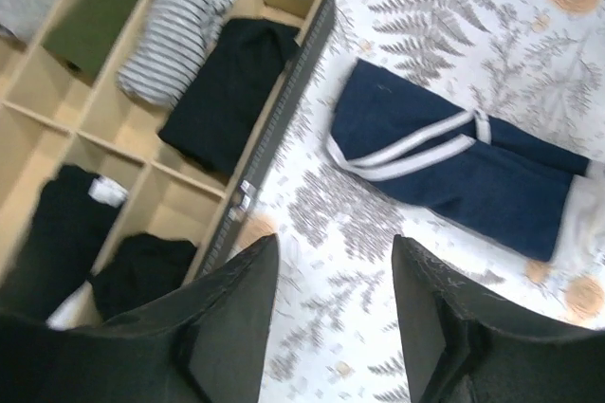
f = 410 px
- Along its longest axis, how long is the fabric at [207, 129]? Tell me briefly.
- Along its longest axis, the fabric at [207, 129] measures 10.1 centimeters.
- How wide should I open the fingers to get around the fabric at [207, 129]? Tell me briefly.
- Measured across, the fabric at [207, 129] comes to 4.5 centimeters.
